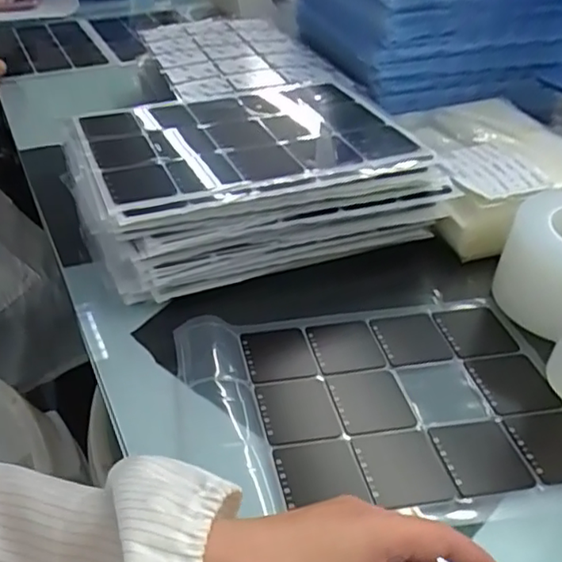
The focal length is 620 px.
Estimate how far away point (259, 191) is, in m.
0.518
